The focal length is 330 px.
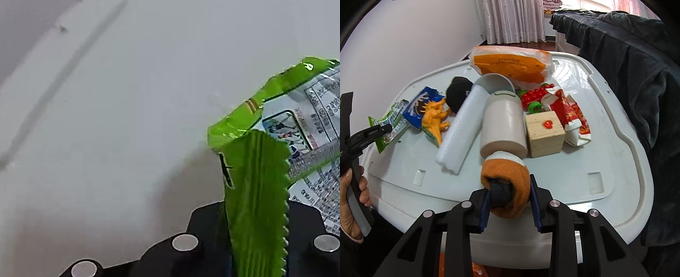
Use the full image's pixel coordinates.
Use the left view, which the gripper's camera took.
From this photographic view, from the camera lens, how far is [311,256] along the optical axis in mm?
71

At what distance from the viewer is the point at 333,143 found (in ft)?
0.36

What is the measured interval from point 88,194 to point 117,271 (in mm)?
83

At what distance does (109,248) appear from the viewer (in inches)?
5.57

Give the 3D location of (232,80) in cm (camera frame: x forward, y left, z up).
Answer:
(18.1, -3.5, 3.3)

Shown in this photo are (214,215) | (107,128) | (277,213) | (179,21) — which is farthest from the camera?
(179,21)

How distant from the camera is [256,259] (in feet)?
0.23

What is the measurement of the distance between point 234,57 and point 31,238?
154mm

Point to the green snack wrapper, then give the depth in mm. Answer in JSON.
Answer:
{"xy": [308, 141], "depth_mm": 108}

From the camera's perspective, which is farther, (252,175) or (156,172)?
(156,172)

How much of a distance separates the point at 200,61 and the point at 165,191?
0.08 m

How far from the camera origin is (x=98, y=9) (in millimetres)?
229

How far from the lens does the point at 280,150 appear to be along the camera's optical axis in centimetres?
6.2

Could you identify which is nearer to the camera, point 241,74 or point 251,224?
point 251,224

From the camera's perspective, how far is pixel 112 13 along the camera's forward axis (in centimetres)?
22.6

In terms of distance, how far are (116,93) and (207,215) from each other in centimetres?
11.4

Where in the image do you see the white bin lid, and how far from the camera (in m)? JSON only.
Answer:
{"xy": [128, 88], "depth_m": 0.189}

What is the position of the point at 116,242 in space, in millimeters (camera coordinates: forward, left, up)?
(143, 26, -47)

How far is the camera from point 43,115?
0.19 meters
